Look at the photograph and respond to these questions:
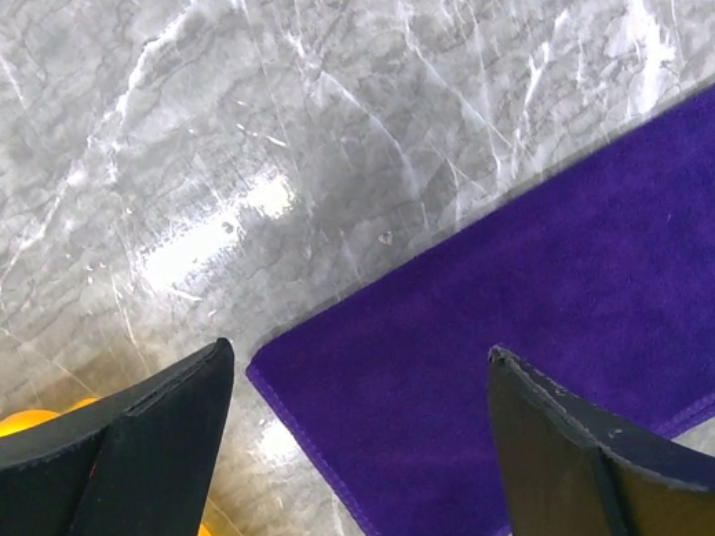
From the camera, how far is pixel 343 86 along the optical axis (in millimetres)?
230

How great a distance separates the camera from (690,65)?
0.239m

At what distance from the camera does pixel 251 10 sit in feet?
0.731

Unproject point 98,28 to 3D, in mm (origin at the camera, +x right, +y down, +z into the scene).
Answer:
(-102, -94, 220)

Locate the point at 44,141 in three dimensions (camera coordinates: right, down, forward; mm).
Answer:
(-126, -51, 225)

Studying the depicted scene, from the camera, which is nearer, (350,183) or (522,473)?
(522,473)

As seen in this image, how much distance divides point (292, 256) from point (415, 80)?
9.2 cm

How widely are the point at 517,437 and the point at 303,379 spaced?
0.142 m

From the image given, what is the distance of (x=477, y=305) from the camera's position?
0.244 metres

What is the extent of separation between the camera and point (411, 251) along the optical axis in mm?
242

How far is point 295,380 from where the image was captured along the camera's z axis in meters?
0.244

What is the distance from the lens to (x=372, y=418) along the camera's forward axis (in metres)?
0.248

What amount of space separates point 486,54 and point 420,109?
1.44 inches

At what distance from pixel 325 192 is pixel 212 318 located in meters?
0.075

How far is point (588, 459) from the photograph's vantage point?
0.076m

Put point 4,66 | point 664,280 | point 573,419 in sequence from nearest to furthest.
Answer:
1. point 573,419
2. point 4,66
3. point 664,280

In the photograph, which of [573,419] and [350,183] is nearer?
[573,419]

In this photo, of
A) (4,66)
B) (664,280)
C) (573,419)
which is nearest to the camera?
(573,419)

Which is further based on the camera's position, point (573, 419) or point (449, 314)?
point (449, 314)

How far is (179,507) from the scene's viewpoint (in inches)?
4.43

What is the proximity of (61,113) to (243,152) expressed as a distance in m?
0.073

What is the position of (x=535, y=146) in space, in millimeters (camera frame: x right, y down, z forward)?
(79, -54, 239)

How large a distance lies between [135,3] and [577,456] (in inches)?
8.96
